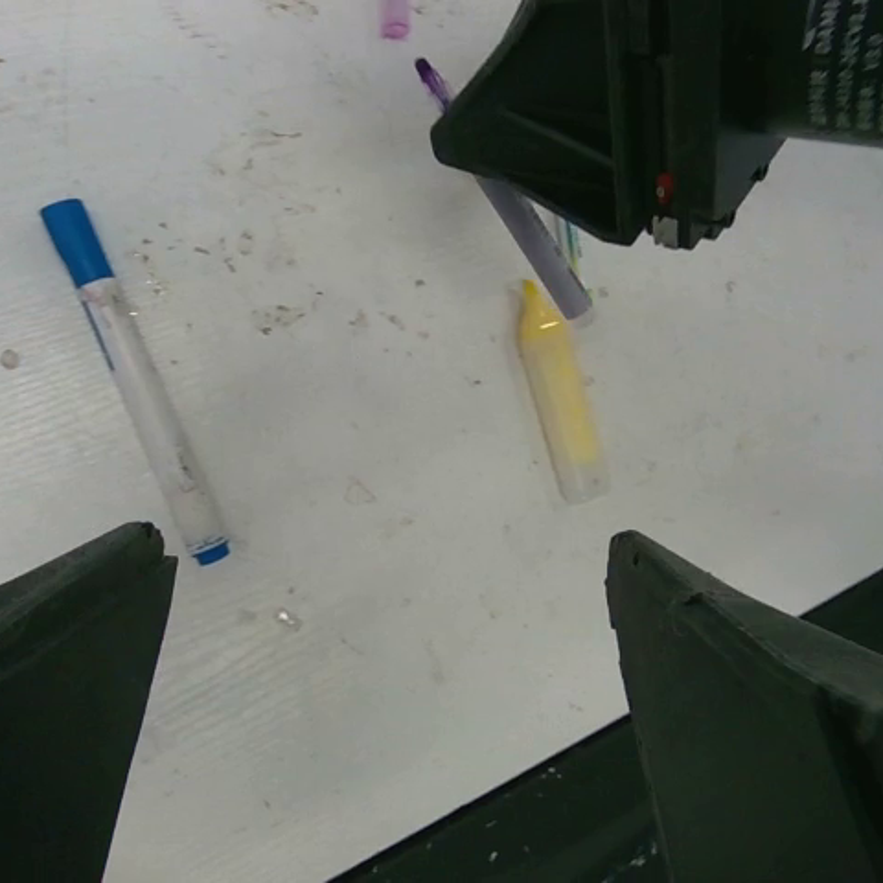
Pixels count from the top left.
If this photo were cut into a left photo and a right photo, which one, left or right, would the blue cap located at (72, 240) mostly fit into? Left.
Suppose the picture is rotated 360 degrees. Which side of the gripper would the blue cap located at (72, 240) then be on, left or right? Left.
